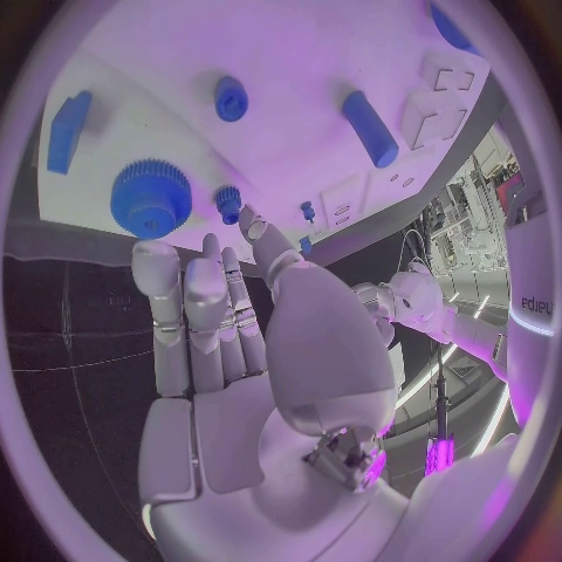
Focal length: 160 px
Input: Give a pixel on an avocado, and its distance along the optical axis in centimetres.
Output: no avocado visible
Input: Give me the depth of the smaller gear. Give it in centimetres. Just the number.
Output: 12.0
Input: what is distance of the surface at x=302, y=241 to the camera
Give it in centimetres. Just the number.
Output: 29.7
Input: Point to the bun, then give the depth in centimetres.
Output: not found
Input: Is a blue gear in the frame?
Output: yes
